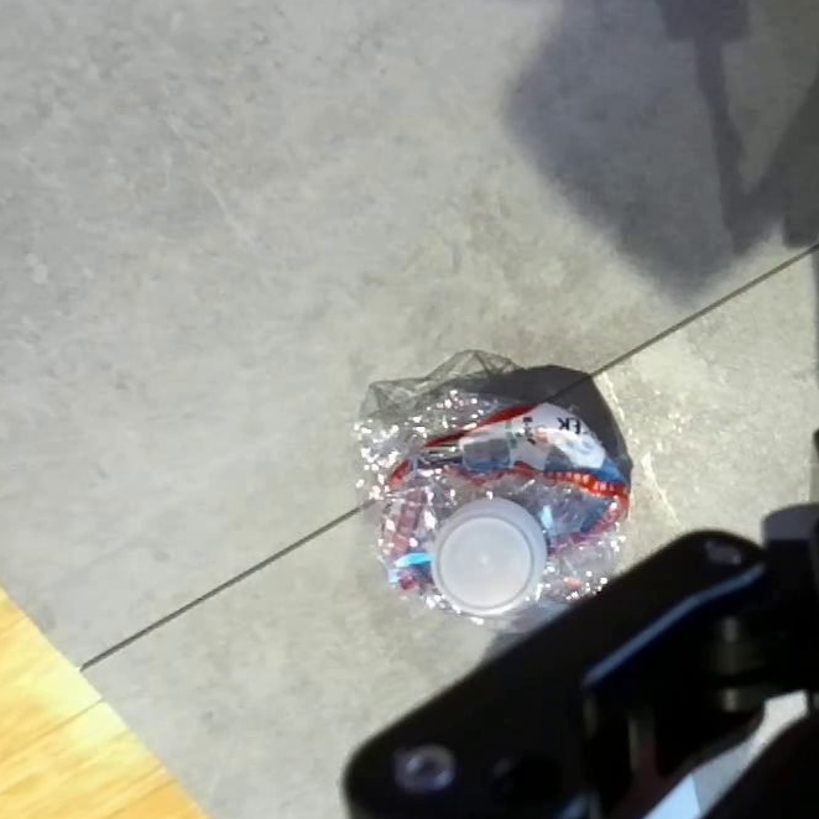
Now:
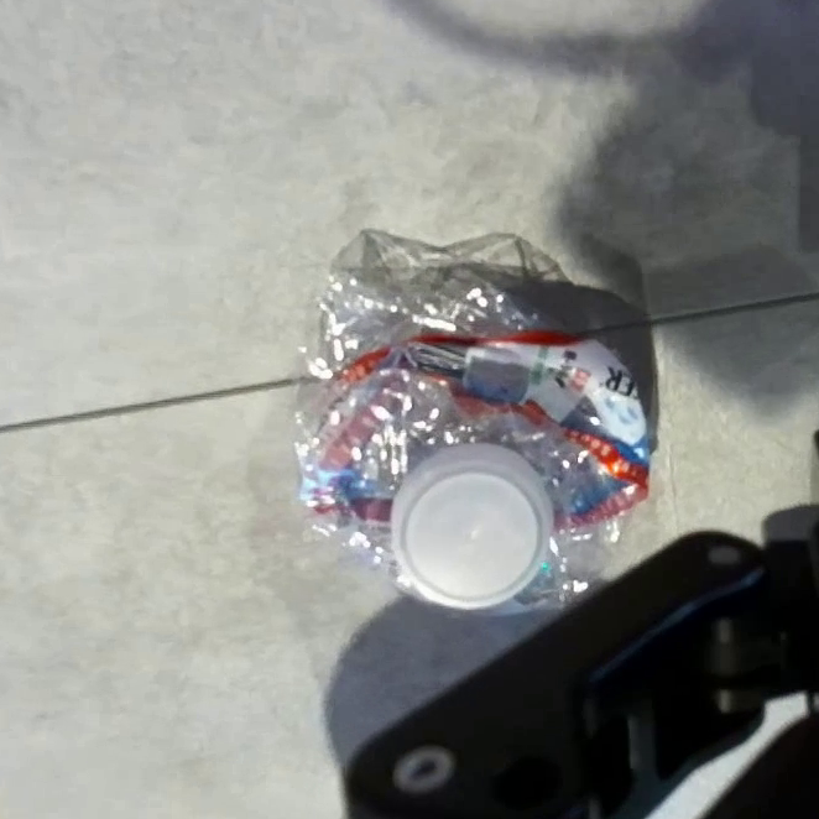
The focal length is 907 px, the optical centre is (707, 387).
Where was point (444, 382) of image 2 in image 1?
[451, 469]
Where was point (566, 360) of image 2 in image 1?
[525, 424]
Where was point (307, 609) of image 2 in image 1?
[433, 668]
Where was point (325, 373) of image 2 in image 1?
[379, 494]
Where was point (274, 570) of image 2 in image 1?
[401, 647]
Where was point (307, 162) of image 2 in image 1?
[318, 353]
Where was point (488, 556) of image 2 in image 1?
[499, 573]
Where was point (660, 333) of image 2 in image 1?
[600, 381]
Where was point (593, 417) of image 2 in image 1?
[564, 458]
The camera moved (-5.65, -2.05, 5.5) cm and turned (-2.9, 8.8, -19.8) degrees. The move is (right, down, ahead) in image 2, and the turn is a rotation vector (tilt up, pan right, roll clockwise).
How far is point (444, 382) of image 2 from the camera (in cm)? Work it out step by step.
Match in image 1: (451, 469)
Lens distortion: small
Corrected for the turn = (451, 469) rotated by (2.9, -8.8, 19.8) degrees = (290, 306)
Disparity in x = 290 - 444 = -154 px
Pixels from centre = 290 - 707 = -417 px
Depth = (focal length × move right - pixels from centre × move ahead) / disparity = (907 × (-5.65) - (-417) × 5.5) / (-154) = (-5124.55 - (-2293.5)) / (-154) = -2831.05 / (-154) = 18.4 cm
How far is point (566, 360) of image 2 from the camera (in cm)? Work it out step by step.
Match in image 1: (525, 424)
Lens distortion: small
Corrected for the turn = (525, 424) rotated by (2.9, -8.8, 19.8) degrees = (383, 288)
Disparity in x = 383 - 566 = -183 px
Pixels from centre = 383 - 707 = -324 px
Depth = (focal length × move right - pixels from centre × move ahead) / disparity = (907 × (-5.65) - (-324) × 5.5) / (-183) = (-5124.55 - (-1782)) / (-183) = -3342.55 / (-183) = 18.3 cm
